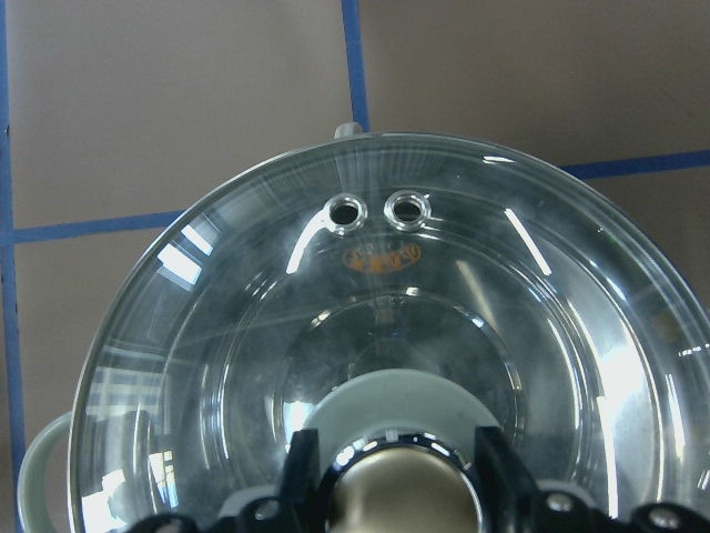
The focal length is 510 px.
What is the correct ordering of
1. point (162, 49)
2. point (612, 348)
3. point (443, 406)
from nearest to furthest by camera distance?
point (443, 406) → point (612, 348) → point (162, 49)

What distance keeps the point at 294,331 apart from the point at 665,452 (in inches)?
5.97

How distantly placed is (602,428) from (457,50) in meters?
0.242

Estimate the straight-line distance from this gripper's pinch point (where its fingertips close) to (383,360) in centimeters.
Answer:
6.4

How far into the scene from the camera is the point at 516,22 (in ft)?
1.082

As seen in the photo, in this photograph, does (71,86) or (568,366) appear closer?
(568,366)

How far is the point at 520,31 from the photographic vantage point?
1.080 ft

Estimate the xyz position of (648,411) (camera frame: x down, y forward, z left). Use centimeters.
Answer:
(5.7, 19.5, -10.9)

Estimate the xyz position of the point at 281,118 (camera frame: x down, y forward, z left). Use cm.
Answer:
(-9.5, 33.5, 5.3)

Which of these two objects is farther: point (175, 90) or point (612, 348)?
point (175, 90)

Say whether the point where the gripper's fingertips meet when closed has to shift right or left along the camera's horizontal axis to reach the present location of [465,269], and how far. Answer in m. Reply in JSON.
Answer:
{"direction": "right", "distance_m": 0.033}

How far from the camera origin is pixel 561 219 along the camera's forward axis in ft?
0.651

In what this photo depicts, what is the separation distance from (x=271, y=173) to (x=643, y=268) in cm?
14.5

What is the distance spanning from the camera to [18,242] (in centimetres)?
34.3

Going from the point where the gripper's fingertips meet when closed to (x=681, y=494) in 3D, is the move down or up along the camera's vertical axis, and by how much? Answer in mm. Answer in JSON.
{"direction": "down", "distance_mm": 25}

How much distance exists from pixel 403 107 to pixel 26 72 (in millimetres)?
260

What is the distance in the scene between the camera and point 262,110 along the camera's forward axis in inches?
13.25

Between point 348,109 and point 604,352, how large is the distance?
215mm

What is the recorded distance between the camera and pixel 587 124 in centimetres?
32.2

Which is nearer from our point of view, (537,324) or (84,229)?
(537,324)

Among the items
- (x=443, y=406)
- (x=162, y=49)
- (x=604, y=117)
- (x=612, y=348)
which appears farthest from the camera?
(x=162, y=49)

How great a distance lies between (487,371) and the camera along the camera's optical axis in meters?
0.219

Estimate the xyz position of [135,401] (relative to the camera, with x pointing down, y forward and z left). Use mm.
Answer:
(53, 198, 87)

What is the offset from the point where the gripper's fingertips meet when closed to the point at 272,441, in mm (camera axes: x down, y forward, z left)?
(15, 56, 48)

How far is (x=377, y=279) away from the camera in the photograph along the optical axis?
0.219 meters

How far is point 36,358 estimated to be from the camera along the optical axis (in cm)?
33.6

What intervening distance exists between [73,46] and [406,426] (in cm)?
35.1
